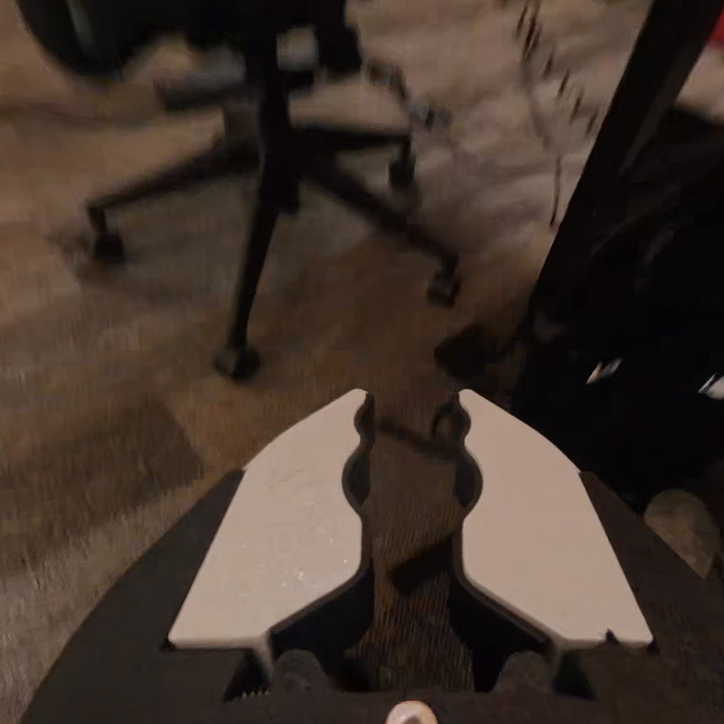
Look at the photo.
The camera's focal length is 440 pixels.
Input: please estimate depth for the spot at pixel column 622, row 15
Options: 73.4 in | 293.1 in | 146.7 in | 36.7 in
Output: 73.4 in
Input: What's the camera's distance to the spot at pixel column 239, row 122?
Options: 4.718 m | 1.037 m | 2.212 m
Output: 1.037 m
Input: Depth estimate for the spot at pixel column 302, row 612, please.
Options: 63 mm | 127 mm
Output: 63 mm
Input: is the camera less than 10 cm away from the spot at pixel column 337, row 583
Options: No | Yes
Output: Yes
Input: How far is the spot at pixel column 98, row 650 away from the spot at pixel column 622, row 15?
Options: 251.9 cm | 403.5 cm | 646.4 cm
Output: 251.9 cm
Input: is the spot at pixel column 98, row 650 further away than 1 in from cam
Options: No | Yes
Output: Yes
